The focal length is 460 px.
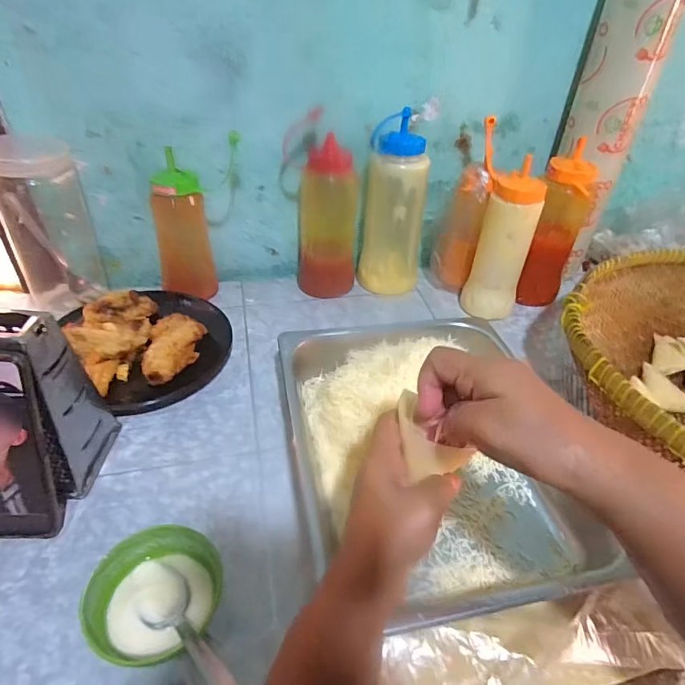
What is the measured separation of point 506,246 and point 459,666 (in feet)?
1.565

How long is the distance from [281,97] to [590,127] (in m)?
0.413

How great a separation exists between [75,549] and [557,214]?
66.8 centimetres

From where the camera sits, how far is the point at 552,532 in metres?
0.428

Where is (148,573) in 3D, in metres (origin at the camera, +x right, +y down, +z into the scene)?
(-0.152, 0.181, 0.364)

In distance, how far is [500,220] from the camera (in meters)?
0.594

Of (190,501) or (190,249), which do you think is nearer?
(190,501)

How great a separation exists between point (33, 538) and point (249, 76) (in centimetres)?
53.4

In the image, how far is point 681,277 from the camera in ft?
2.125

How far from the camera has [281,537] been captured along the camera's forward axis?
1.352 ft

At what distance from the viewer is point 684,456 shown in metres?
0.391

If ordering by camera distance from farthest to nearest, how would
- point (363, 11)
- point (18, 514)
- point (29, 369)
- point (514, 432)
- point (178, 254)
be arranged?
point (178, 254), point (363, 11), point (18, 514), point (29, 369), point (514, 432)

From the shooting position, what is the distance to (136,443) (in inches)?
18.64

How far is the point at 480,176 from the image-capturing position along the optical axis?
2.063 ft

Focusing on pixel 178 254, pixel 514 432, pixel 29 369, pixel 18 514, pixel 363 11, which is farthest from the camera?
pixel 178 254

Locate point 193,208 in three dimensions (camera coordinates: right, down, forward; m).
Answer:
(-0.196, -0.176, 0.609)

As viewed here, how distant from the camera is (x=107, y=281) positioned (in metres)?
0.669

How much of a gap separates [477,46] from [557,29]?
110mm

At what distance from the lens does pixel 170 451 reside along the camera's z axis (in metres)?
0.472

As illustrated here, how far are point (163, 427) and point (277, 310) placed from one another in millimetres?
238

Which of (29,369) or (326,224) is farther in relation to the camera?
(326,224)

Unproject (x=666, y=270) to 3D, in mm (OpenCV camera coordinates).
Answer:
(450, -99, 642)

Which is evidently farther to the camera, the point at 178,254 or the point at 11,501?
the point at 178,254
